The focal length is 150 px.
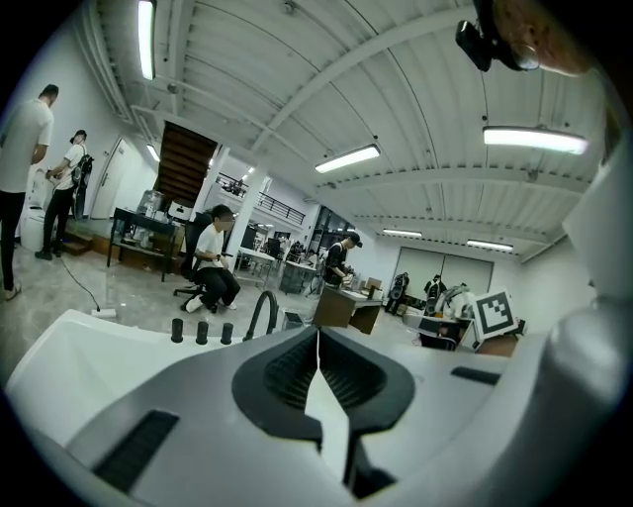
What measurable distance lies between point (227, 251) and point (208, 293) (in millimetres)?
1483

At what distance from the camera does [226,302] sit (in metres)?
1.837

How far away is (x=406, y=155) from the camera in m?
1.856

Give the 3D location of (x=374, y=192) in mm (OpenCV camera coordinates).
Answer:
(1383, -1423, 3236)

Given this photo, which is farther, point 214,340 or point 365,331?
point 365,331

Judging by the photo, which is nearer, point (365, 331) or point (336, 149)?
point (365, 331)

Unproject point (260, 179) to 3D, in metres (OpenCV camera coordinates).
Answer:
(-1.177, -1.580, 2.921)

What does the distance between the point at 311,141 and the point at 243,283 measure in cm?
325.8

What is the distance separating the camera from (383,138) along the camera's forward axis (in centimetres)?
170.7

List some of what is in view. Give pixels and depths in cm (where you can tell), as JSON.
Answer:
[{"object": "knobs", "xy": [203, 332], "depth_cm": 46.5}, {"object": "curved spout", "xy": [272, 300]}]

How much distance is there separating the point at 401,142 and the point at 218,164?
3465 millimetres

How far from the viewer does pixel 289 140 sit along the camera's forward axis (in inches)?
91.81

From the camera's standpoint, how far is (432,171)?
5.978 feet

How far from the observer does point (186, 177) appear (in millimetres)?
2911

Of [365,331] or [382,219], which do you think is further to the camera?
[382,219]

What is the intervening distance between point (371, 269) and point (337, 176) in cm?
320.9

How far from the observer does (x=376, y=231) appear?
184.06 inches

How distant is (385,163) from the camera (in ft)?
7.253
